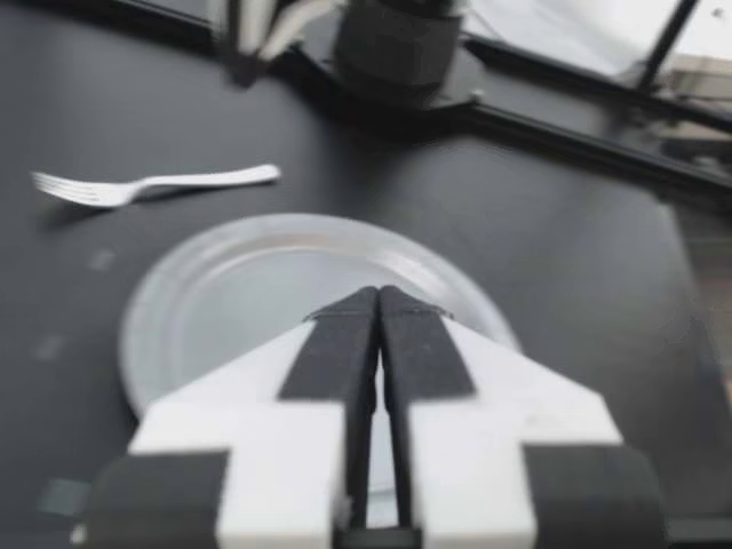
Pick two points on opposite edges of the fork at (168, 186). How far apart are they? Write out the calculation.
Physical size ≈ 16.4 cm
Opposite edges: (42, 191), (266, 183)
Size in the image = sqrt((266 - 42)^2 + (191 - 183)^2) = 224 px
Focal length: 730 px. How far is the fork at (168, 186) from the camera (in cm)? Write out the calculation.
Distance = focal length * physical size / size in the image = 730 * 16.4 / 224 = 53.4 cm
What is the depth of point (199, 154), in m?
0.596
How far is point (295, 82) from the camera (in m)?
0.722
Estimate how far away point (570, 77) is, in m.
0.878
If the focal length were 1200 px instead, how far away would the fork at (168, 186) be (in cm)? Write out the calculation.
Distance = focal length * physical size / size in the image = 1200 * 16.4 / 224 = 87.9 cm
